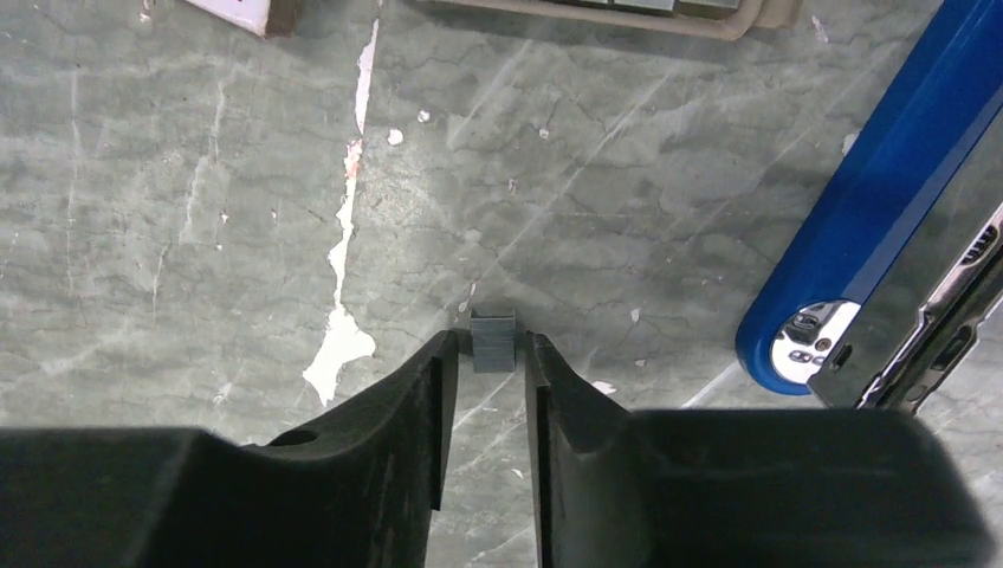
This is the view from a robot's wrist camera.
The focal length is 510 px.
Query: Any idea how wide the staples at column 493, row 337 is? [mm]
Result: 13 millimeters.
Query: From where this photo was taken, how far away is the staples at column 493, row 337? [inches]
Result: 6.0 inches.
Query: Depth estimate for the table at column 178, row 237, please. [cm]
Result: 13.8 centimeters.
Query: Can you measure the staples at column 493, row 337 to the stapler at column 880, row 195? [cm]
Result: 10.4 centimeters.
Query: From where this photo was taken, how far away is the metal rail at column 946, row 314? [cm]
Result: 10.9 centimeters.
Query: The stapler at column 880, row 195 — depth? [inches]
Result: 4.7 inches.
